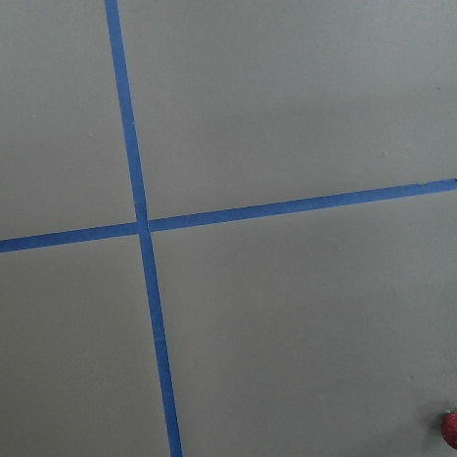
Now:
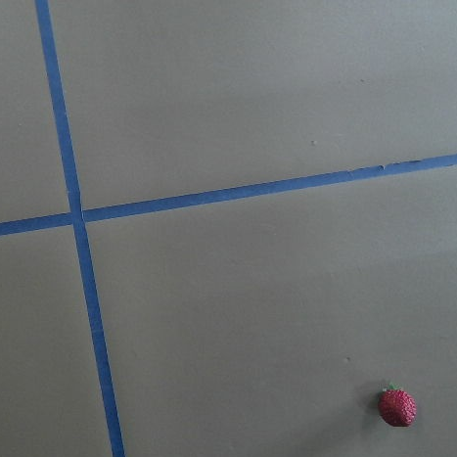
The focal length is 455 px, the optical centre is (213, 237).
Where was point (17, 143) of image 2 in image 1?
[86, 153]
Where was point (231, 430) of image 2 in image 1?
[288, 442]
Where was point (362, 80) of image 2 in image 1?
[438, 88]
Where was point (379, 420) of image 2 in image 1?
[441, 442]
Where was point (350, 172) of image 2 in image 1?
[422, 185]
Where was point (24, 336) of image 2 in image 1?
[90, 341]
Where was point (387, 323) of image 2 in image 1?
[454, 343]
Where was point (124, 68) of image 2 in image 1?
[192, 78]
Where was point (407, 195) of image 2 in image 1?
out of view
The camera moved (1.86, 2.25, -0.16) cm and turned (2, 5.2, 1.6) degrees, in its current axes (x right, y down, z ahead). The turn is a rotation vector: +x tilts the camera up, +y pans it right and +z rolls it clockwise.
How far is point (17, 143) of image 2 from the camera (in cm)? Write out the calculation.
Same point in image 1: (86, 153)
Lens distortion: small
With the camera's turn undone = (86, 153) rotated by (-2, -5.2, -1.6) degrees = (39, 171)
Shift in y = 171 − 143 = 28 px
Pixels from centre = 171 − 237 = -66 px
Depth = (focal length × move down − pixels from centre × move ahead) / shift = (455 × 2.25 − (-66) × (-0.16)) / 28 = (1023.75 − 10.56) / 28 = 1013.19 / 28 = 36.2 cm
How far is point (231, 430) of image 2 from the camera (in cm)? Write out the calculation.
Same point in image 1: (288, 442)
Lens distortion: small
With the camera's turn undone = (288, 442) rotated by (-2, -5.2, -1.6) degrees = (253, 457)
Shift in y = 457 − 430 = 27 px
Pixels from centre = 457 − 237 = 220 px
Depth = (focal length × move down − pixels from centre × move ahead) / shift = (455 × 2.25 − 220 × (-0.16)) / 27 = (1023.75 − (-35.2)) / 27 = 1058.95 / 27 = 39.2 cm
